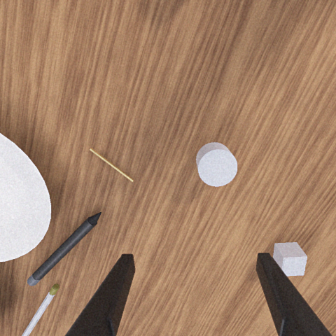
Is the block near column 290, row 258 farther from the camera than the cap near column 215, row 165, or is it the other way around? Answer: the block
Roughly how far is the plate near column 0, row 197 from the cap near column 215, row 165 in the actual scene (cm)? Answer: 23.8 cm
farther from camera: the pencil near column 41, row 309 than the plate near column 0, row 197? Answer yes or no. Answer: yes
